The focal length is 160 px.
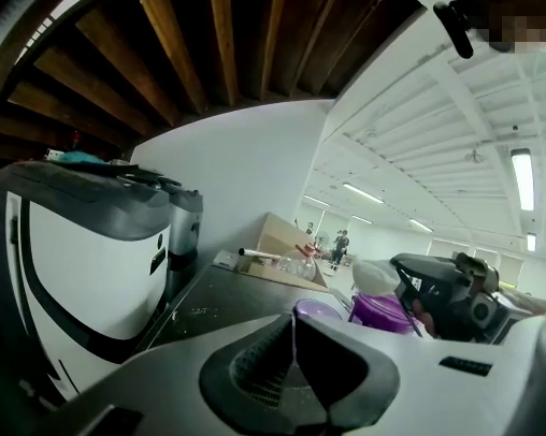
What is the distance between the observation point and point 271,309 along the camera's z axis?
1.428 feet

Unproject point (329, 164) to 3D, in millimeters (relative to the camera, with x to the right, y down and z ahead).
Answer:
(1262, -1241, 3527)

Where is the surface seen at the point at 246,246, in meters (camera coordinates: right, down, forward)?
(-0.264, 0.279, 1.594)

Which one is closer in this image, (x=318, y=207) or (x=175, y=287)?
(x=175, y=287)

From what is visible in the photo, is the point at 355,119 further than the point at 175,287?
Yes

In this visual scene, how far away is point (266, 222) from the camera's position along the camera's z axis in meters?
1.494

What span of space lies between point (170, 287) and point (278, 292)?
0.739m

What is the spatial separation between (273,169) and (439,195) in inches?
136.84

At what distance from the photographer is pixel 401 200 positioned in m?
3.416

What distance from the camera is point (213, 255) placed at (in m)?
1.536

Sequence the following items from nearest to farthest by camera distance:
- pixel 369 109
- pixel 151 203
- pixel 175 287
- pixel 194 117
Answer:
pixel 151 203, pixel 175 287, pixel 194 117, pixel 369 109

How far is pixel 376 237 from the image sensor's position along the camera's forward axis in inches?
198.81

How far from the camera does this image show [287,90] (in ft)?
4.377

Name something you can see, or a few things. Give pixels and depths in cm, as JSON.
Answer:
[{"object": "tub", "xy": [386, 311], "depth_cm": 24.1}]

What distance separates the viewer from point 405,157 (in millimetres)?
2009

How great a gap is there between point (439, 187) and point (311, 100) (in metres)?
2.818

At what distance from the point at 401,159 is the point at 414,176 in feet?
1.968

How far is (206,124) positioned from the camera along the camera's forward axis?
1399 mm
